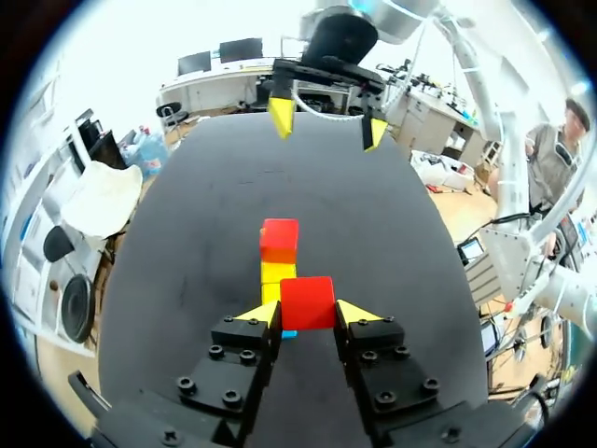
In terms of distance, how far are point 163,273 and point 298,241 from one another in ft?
0.757

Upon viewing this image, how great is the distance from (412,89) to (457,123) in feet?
2.257

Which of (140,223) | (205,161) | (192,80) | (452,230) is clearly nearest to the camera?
(140,223)

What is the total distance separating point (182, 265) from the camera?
0.261m

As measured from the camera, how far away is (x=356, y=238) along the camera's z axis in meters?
0.321

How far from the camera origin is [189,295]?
236mm

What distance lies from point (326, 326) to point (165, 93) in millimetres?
3360

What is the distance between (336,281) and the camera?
273 mm

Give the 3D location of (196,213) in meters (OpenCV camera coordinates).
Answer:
(-0.208, -0.028, 0.325)

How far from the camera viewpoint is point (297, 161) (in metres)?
0.437

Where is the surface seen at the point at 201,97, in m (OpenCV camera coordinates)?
(-1.725, -2.131, 2.331)

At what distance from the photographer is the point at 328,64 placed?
0.161 m

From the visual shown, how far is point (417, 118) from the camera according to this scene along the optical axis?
150.4 cm

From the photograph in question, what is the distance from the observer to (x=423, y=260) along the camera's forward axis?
0.993ft

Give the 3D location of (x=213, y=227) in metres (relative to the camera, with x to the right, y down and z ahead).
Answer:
(-0.162, -0.002, 0.310)

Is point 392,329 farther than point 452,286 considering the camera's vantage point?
No

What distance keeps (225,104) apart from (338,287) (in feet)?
10.971

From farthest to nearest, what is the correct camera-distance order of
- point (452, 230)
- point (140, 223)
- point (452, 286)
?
point (452, 230)
point (140, 223)
point (452, 286)

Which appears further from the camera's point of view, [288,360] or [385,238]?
[385,238]

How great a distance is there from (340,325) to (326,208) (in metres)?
0.282

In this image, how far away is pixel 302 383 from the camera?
0.185 metres

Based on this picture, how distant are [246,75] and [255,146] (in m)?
2.041

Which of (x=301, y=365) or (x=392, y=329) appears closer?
(x=392, y=329)
